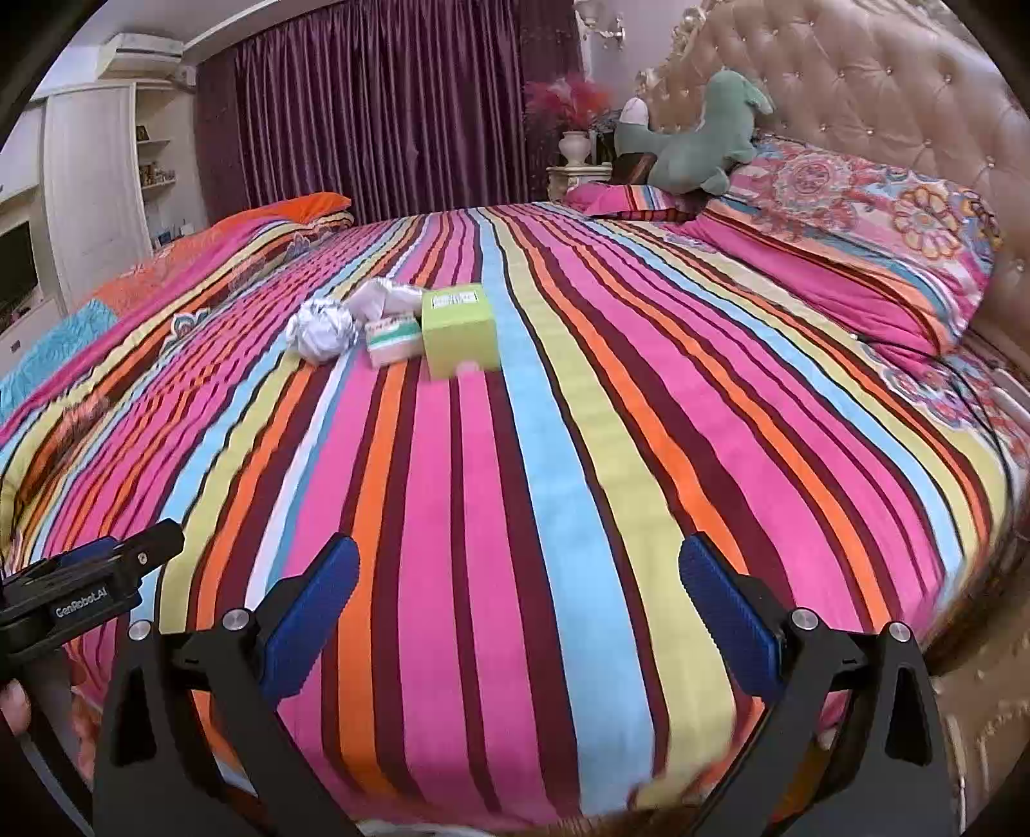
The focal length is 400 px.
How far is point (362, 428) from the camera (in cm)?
26.3
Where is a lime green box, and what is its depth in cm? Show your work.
Position in the image: (459, 329)
Edges: (422, 338), (495, 324)
Size in the image = √((495 − 422)² + (338 − 324)²) = 74 px
Physical size ≈ 5.5 cm
Distance = focal length × physical size ÷ size in the image = 400 × 5.5 ÷ 74 = 29.7 cm
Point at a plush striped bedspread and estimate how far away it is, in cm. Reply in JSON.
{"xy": [520, 664], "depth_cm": 13.9}
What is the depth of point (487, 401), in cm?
28.0
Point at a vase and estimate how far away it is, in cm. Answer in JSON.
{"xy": [573, 143], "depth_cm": 169.9}
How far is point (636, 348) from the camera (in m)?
0.33
